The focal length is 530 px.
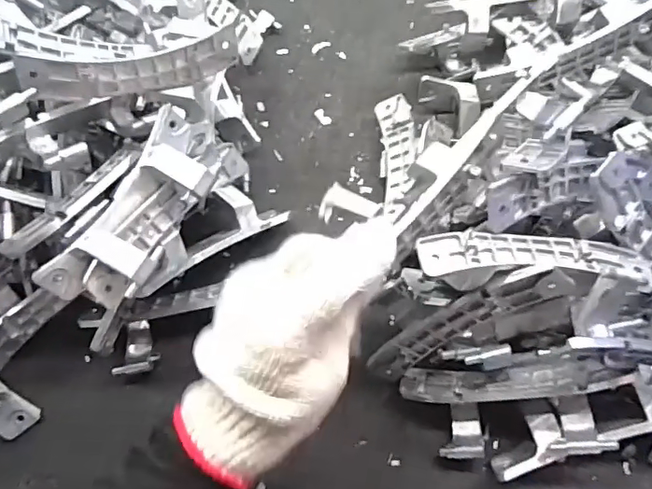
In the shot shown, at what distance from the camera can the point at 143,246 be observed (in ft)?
1.188

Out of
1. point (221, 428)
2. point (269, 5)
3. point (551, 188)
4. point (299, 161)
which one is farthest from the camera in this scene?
point (269, 5)

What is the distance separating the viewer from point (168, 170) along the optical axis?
0.362 metres

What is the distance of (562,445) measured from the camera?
351mm

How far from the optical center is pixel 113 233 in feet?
1.149

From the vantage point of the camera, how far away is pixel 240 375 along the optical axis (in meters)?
0.267

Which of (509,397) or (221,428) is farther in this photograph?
(509,397)

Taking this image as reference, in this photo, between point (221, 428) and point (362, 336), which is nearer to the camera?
point (221, 428)

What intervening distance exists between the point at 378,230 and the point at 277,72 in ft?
1.027

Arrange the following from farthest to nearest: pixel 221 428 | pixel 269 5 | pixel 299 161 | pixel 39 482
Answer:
pixel 269 5
pixel 299 161
pixel 39 482
pixel 221 428

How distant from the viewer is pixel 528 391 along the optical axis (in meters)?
0.356

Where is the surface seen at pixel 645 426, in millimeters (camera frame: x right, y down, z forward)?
(208, 118, 350)

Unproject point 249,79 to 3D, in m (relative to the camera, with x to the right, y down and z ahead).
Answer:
(-0.078, -0.168, 0.533)

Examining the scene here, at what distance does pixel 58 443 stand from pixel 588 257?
1.325 feet

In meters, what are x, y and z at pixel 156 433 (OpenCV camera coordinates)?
(-0.098, 0.109, 0.303)

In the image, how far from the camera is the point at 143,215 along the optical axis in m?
0.363

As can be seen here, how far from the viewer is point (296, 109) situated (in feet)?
1.702

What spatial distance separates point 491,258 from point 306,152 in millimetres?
233

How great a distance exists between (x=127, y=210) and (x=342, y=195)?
155 millimetres

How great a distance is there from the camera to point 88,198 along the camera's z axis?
1.233 feet

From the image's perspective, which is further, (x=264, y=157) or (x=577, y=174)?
(x=264, y=157)

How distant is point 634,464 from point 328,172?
32.8 centimetres
